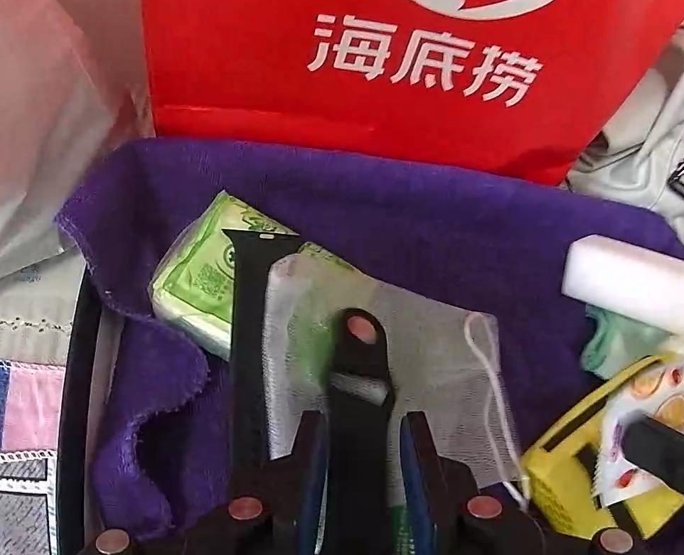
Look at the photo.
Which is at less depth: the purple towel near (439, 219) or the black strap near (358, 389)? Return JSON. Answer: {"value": "black strap"}
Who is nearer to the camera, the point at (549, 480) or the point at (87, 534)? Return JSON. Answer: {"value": "point at (87, 534)"}
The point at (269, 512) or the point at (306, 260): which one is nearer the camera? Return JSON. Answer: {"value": "point at (269, 512)"}
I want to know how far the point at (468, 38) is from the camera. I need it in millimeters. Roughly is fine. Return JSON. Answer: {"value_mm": 149}
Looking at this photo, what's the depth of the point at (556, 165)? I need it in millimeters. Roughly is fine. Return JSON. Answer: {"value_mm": 216}
